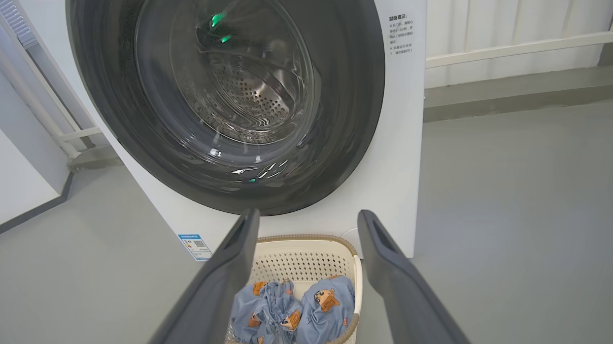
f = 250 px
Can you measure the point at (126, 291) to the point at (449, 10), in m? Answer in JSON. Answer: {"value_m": 1.494}
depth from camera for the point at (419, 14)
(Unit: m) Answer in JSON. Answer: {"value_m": 0.306}
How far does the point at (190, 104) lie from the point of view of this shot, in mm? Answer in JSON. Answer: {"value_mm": 463}
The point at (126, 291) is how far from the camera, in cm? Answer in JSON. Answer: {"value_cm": 65.8}
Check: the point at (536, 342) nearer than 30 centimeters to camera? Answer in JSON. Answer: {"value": false}
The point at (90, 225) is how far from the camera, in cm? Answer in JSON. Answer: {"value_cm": 97.1}
